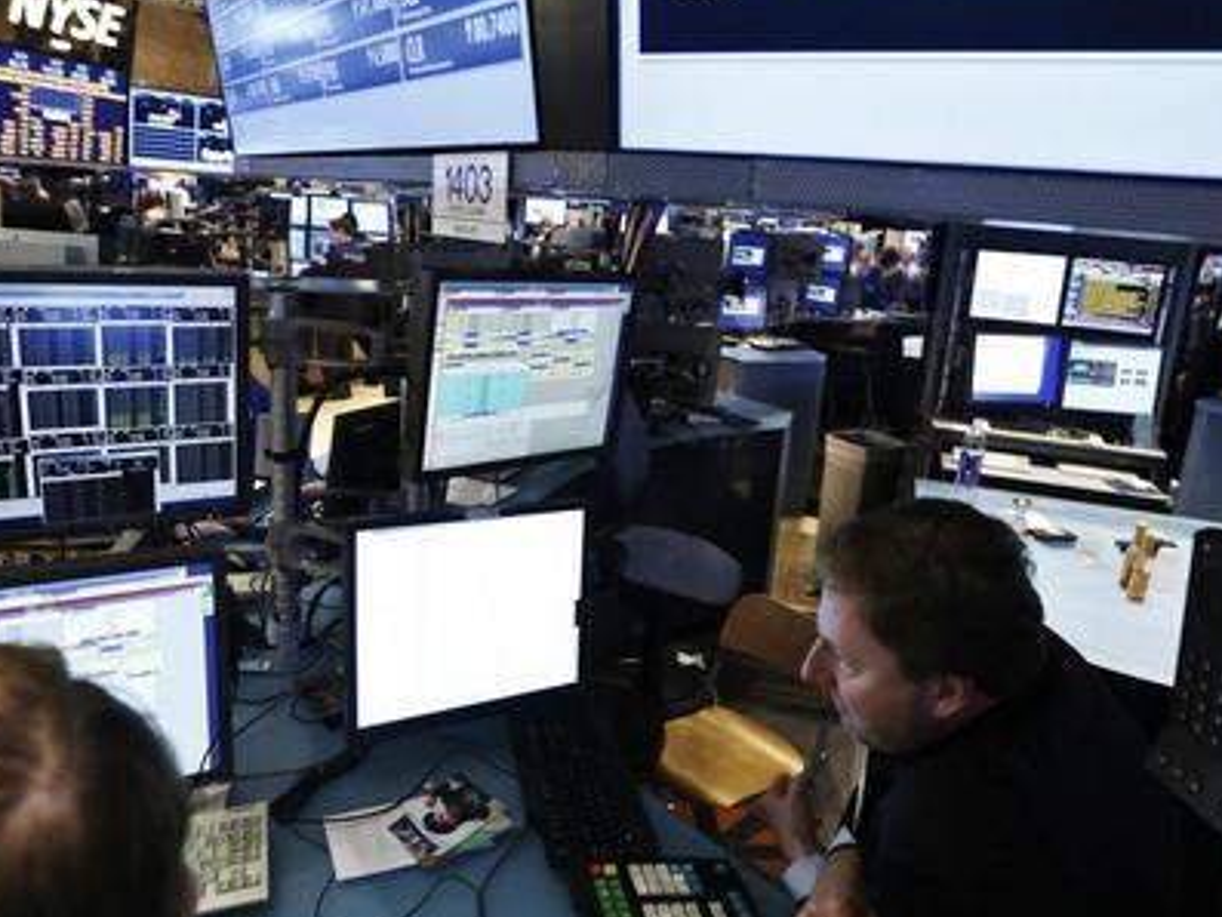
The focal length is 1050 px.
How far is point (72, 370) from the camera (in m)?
1.116
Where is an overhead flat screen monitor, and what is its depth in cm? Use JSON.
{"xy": [32, 398], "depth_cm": 110.3}
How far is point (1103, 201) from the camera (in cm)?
82.6
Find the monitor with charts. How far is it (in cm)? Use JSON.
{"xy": [60, 613], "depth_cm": 101.7}
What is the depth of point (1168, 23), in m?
0.743
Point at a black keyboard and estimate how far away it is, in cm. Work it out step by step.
Location: (577, 786)
Endpoints: (530, 709), (620, 856)
Span in the image = √((620 − 530)² + (856 − 709)²) = 172 px
Physical span ≈ 19.6 cm
Distance = focal length × physical span / span in the image = 1050 × 19.6 / 172 = 119.7 cm
